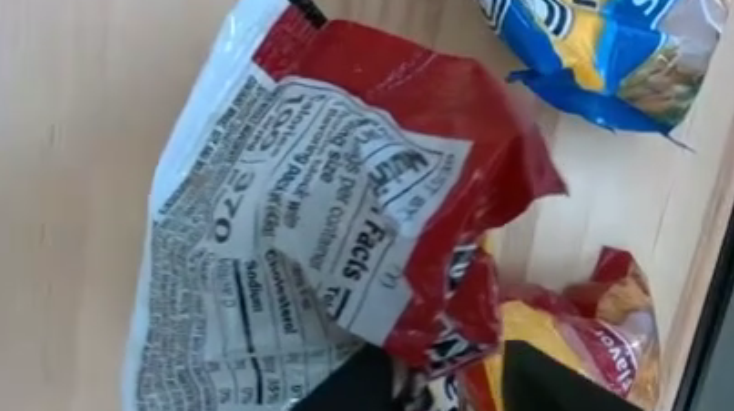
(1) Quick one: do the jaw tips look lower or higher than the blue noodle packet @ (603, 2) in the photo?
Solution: lower
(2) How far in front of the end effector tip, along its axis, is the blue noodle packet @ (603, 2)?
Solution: 8.2 cm
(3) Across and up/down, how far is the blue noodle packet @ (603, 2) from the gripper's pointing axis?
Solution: 4.8 cm right, 6.9 cm up
